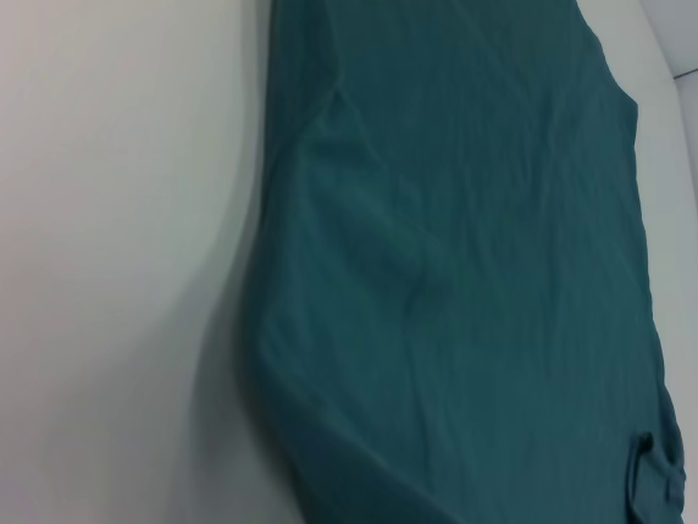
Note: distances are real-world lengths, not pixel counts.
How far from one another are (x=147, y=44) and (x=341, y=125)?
0.08 meters

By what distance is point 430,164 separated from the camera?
361 millimetres

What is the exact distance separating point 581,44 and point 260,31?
19.38 inches

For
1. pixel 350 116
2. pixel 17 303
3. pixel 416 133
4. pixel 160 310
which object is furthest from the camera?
pixel 416 133

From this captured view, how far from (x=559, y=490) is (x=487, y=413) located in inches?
3.37

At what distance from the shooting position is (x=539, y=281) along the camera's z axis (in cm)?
45.2

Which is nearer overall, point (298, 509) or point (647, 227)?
point (298, 509)

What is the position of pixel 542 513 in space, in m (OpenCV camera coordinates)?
(0.097, 0.126, 0.372)

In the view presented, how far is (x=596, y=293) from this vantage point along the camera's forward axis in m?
0.54

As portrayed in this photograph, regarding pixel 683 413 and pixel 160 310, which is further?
pixel 683 413

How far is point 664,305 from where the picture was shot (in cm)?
74.5

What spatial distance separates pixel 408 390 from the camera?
0.956 feet

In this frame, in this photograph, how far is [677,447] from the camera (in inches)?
23.16

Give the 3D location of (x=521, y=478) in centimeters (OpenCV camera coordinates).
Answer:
(8.4, 10.6, 36.2)

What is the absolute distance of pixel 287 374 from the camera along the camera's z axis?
0.737ft

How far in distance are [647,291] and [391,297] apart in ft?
1.50

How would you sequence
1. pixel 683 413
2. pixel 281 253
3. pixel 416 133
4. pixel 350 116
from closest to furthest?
pixel 281 253
pixel 350 116
pixel 416 133
pixel 683 413

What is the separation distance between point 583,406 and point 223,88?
0.32 metres

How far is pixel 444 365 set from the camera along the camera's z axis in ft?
1.06

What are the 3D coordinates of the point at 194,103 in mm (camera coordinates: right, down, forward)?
(-47, -49, 230)

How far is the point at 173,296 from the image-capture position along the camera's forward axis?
20.3 centimetres

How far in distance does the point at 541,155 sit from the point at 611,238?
0.15m

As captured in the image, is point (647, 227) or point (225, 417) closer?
point (225, 417)
